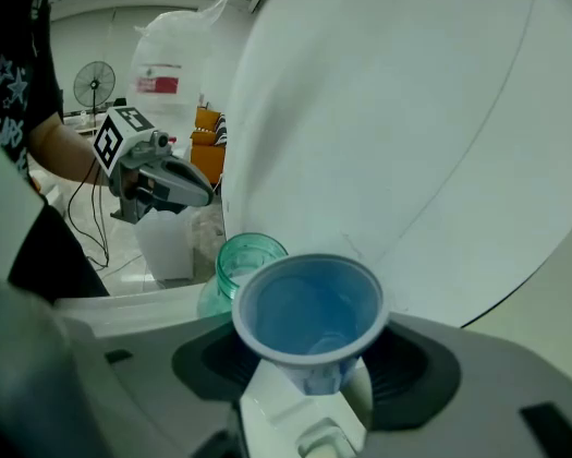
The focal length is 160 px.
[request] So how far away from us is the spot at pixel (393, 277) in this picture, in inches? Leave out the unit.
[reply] 5.3
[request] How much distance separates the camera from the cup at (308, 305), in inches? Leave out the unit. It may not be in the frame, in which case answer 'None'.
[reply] 4.0
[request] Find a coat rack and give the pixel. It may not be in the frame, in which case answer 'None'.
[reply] None
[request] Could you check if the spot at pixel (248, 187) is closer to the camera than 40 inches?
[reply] Yes.
